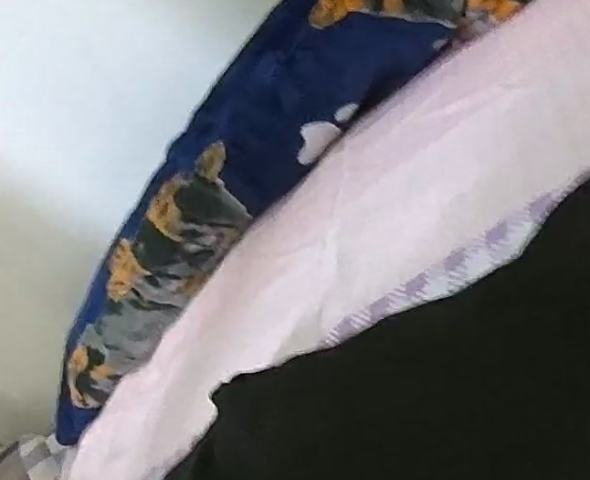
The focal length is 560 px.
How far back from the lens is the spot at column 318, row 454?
23.9 cm
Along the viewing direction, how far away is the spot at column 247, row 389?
31.7 cm
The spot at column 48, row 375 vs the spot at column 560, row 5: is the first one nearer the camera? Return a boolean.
false
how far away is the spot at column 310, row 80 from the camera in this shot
45.9 cm
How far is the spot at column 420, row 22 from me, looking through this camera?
42.2 cm
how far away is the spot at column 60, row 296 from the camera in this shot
83.9 cm
